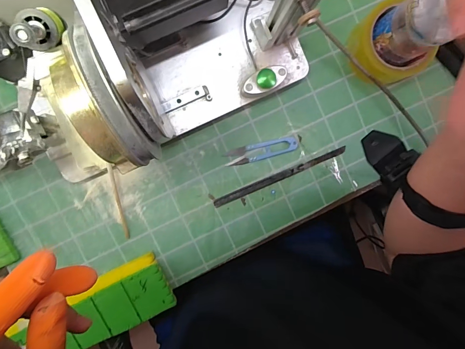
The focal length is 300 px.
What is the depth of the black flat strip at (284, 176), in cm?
43.1
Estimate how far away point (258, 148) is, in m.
0.419
